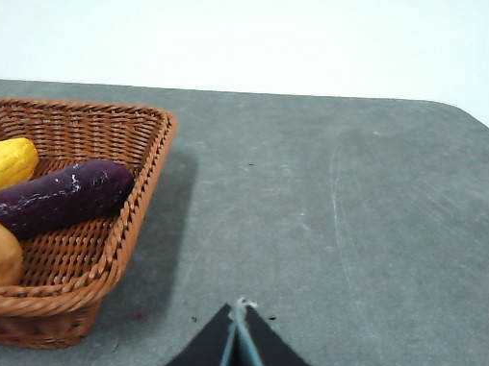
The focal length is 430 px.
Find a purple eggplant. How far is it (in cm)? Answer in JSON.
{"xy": [85, 191], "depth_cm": 32.9}
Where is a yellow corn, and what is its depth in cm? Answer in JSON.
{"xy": [6, 163], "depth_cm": 35.5}
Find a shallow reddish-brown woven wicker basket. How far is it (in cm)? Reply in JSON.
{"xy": [74, 264], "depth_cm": 30.9}
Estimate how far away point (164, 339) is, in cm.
27.2
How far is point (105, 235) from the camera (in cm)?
33.9
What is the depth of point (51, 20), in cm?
63.7
